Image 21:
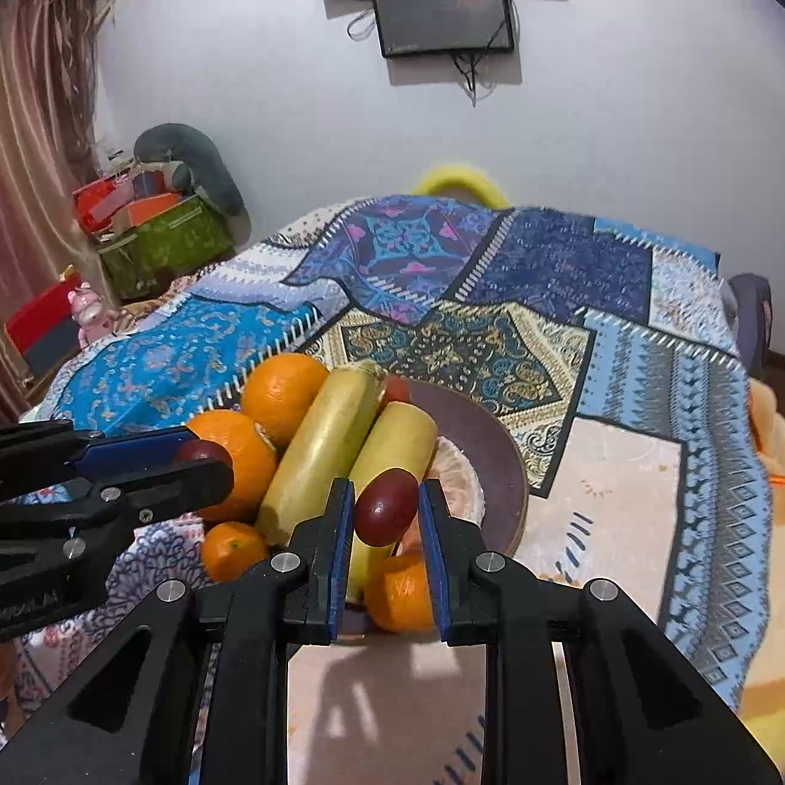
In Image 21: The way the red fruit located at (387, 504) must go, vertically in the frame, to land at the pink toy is up.
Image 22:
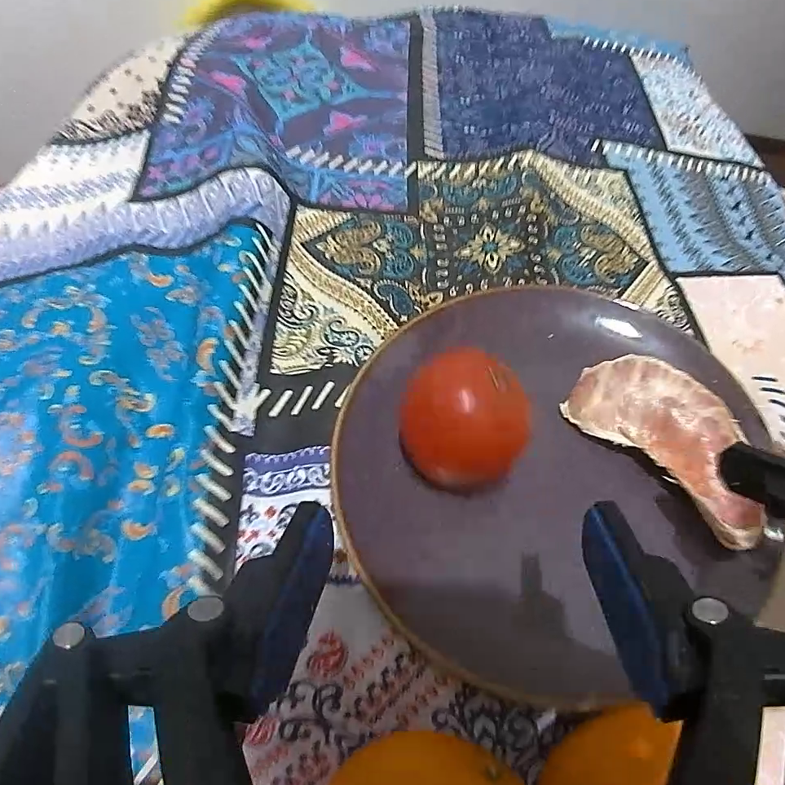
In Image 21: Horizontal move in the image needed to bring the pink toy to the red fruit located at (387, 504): right.
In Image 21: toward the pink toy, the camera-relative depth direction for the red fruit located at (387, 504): farther
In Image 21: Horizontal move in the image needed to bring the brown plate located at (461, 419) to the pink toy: left.
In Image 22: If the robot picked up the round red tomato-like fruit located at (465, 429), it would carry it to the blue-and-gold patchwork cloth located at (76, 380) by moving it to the left in the frame.
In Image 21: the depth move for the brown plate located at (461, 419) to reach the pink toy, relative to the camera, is farther
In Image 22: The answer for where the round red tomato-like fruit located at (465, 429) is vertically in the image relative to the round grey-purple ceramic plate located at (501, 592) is up.
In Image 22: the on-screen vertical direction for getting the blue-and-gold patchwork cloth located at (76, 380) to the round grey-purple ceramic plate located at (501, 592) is down
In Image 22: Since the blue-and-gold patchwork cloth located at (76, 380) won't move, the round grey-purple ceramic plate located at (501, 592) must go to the left in the image to meet it.
